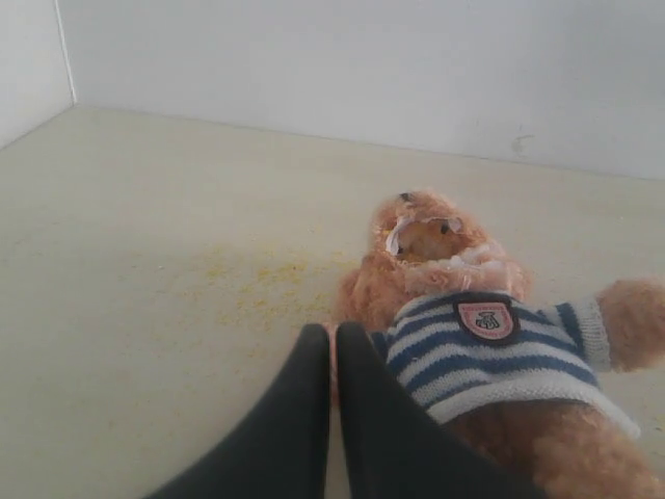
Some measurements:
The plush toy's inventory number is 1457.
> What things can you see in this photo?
A plush toy, a pale surface, yellow specks, a white wall and dark gripper fingers.
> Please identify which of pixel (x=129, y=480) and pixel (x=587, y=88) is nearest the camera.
pixel (x=129, y=480)
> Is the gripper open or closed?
The gripper looks closed or very nearly closed, with its two dark fingers almost touching.
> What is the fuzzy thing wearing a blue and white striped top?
It is a stuffed plush toy that looks like a teddy bear.
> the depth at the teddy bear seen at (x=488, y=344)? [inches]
9.6 inches
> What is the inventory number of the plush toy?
1457
